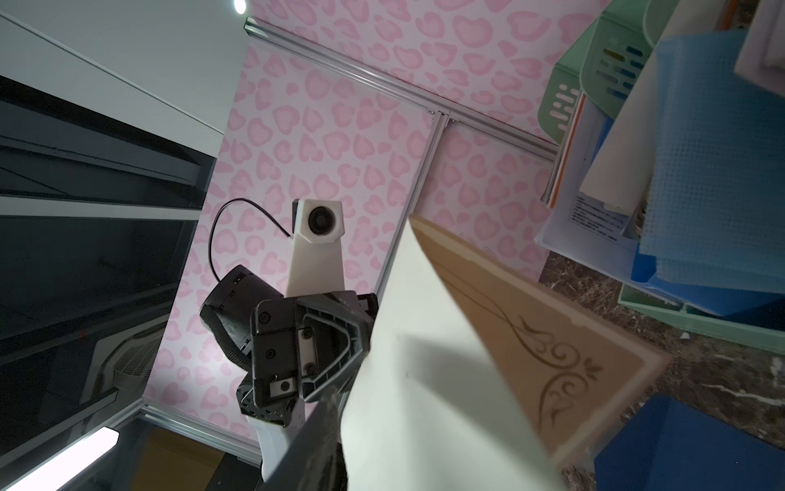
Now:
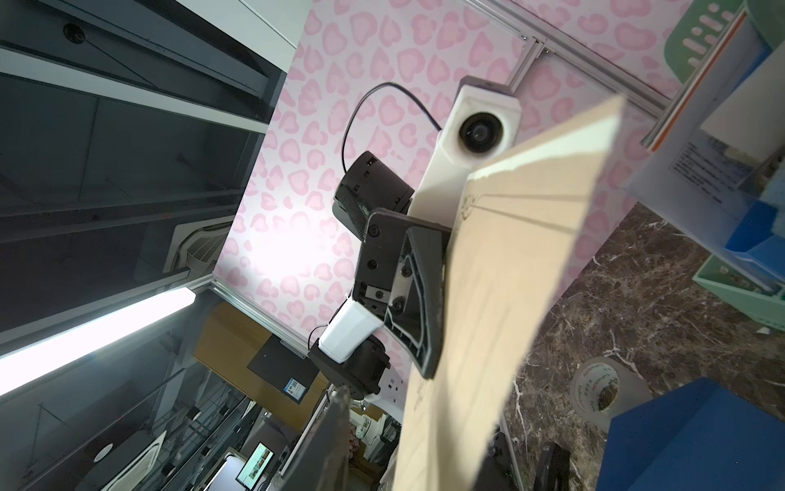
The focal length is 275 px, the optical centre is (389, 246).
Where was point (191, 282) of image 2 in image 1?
[114, 416]
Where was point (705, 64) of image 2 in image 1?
[569, 133]
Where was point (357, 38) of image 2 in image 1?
[281, 128]
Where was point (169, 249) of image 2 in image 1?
[88, 372]
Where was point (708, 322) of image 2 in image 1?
[643, 335]
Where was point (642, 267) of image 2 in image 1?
[577, 291]
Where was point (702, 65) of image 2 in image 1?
[567, 133]
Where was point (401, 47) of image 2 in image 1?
[325, 131]
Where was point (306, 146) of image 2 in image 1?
[243, 234]
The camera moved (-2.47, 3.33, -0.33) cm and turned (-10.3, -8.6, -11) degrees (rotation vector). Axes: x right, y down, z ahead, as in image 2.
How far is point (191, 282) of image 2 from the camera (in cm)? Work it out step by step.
Same point in image 1: (114, 416)
Lens distortion: small, but non-square pixels can throw off triangulation
Estimated depth ≈ 87.6 cm
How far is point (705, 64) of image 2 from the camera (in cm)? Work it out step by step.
Same point in image 1: (569, 133)
Lens distortion: small, but non-square pixels can throw off triangulation
Estimated depth ≈ 24.7 cm
